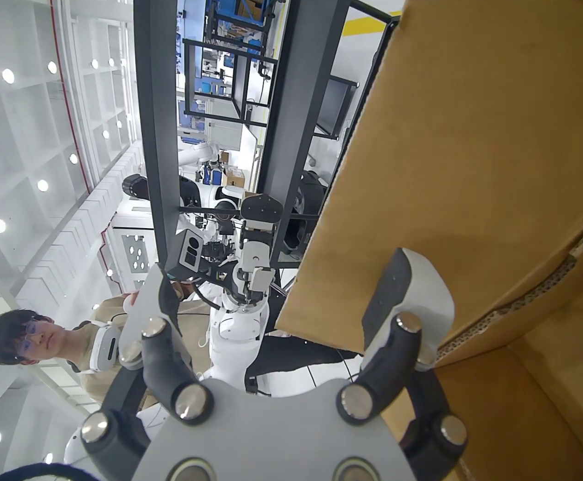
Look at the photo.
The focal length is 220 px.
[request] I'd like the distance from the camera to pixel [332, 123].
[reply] About 1622mm.
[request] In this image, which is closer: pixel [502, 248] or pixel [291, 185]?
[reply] Pixel [502, 248].
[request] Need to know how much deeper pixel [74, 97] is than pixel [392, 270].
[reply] About 3228mm.
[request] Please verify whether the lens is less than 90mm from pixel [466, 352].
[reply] Nope.
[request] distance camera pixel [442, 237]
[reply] About 108mm.
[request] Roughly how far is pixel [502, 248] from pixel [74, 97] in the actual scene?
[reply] About 5466mm.
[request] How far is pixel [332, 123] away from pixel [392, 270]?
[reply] About 1775mm.
